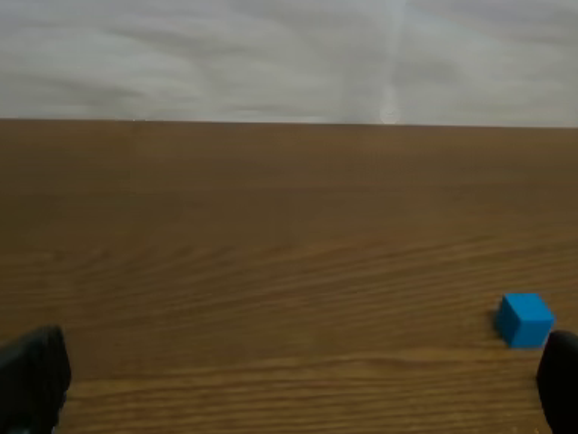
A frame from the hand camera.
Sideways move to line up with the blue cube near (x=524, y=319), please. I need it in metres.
Best guess: 0.142 m to the right.
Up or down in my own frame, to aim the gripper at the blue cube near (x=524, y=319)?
Go down.
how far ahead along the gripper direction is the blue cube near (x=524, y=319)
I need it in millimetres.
Still 193 mm.
